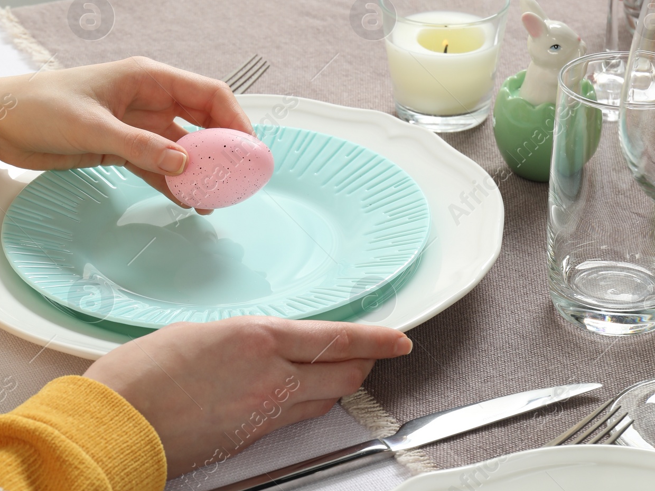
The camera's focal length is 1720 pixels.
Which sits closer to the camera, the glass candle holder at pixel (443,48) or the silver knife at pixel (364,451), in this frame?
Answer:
the silver knife
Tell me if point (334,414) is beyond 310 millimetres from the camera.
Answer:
yes
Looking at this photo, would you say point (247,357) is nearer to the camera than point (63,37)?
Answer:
yes
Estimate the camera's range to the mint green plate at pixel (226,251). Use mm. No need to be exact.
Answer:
838 millimetres
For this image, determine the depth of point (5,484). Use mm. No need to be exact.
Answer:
684 millimetres
